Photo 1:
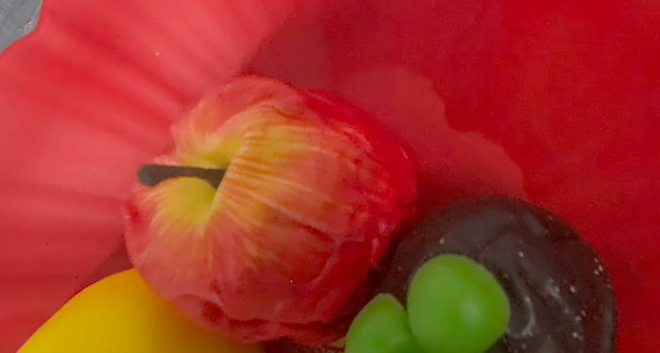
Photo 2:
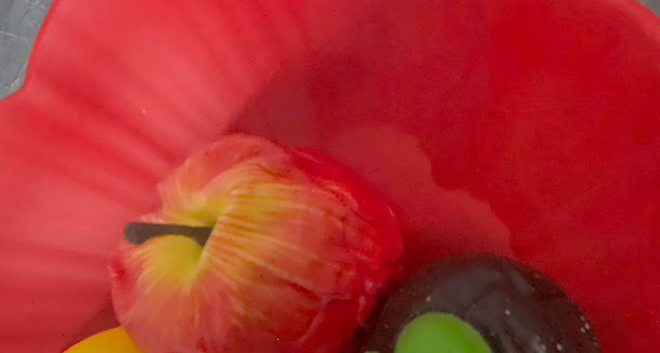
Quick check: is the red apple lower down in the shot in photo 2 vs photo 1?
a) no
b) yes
b)
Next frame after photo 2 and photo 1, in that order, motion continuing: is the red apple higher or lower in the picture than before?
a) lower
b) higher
b)
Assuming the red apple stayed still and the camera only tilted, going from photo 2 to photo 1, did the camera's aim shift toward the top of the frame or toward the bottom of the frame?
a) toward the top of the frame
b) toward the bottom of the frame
b)
